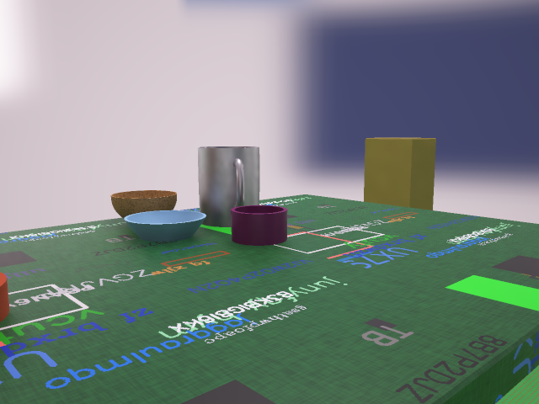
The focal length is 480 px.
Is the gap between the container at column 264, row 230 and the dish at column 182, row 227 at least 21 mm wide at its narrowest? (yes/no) Yes.
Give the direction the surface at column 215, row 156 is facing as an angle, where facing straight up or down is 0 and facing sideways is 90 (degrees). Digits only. 90
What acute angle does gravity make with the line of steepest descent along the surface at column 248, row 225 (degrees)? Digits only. 1
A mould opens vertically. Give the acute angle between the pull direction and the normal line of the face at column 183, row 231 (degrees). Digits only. 53
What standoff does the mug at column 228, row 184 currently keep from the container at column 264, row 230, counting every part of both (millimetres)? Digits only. 23
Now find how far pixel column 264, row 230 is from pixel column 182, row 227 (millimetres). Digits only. 97
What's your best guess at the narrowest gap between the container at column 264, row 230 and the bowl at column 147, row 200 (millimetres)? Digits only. 123
